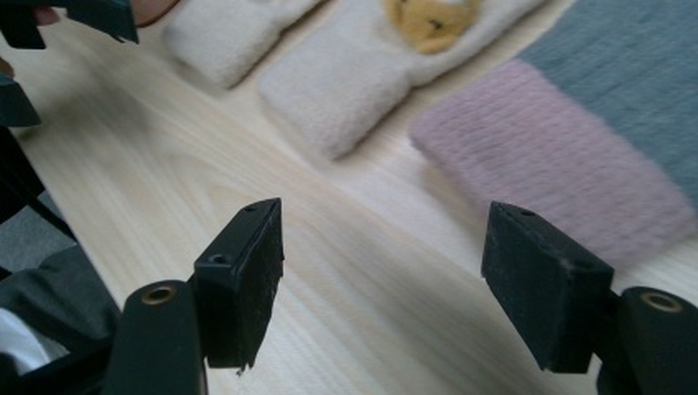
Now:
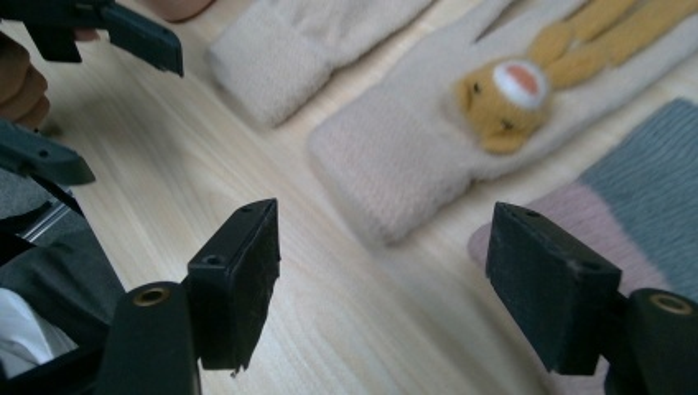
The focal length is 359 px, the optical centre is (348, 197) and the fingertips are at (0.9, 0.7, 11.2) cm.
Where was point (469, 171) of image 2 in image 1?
[406, 72]
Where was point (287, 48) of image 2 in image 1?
[235, 14]
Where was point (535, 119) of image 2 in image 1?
[463, 14]
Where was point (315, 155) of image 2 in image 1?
[263, 95]
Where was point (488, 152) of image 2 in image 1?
[422, 53]
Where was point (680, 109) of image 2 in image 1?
out of view
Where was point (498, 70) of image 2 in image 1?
out of view
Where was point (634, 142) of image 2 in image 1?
[564, 21]
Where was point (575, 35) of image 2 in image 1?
out of view
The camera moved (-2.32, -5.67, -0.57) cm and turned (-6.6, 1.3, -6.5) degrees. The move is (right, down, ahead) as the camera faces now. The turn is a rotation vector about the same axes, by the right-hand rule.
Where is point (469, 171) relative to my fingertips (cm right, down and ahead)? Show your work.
Same point in image 1: (406, 72)
Lens distortion: small
With the camera's turn undone = (406, 72) rotated by (6.6, -1.3, 6.5) degrees = (417, 32)
Disparity in y = 32 - 171 = -139 px
Pixels from centre = 32 - 197 = -165 px
Depth = (focal length · move down - pixels from centre · move ahead) / disparity = (359 · (-5.67) - (-165) · (-0.57)) / (-139) = (-2035.53 - 94.05) / (-139) = -2129.58 / (-139) = 15.3 cm
Right of the camera = (x - centre x) · depth / focal length = (469 - 348) · 15.3 / 359 = 5.2 cm
Down from the camera = (y - centre y) · depth / focal length = (171 - 197) · 15.3 / 359 = -1.1 cm
Offset = (right, down, depth) - fingertips = (5.2, -1.1, 15.3) - (0.9, 0.7, 11.2) = (4.3, -1.8, 4.1) cm
Would the fingertips close on that exact spot? no
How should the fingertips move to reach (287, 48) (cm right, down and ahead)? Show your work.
Same point in image 1: (235, 14)
Lens distortion: small
With the camera's turn undone = (235, 14) rotated by (6.6, -1.3, 6.5) degrees = (243, -57)
Disparity in y = -57 - 48 = -105 px
Pixels from centre = -57 - 197 = -254 px
Depth = (focal length · move down - pixels from centre · move ahead) / disparity = (359 · (-5.67) - (-254) · (-0.57)) / (-105) = (-2035.53 - 144.78) / (-105) = -2180.31 / (-105) = 20.8 cm
Right of the camera = (x - centre x) · depth / focal length = (287 - 348) · 20.8 / 359 = -3.5 cm
Down from the camera = (y - centre y) · depth / focal length = (48 - 197) · 20.8 / 359 = -8.6 cm
Offset = (right, down, depth) - fingertips = (-3.5, -8.6, 20.8) - (0.9, 0.7, 11.2) = (-4.4, -9.3, 9.6) cm
Would the fingertips close on that exact spot? no
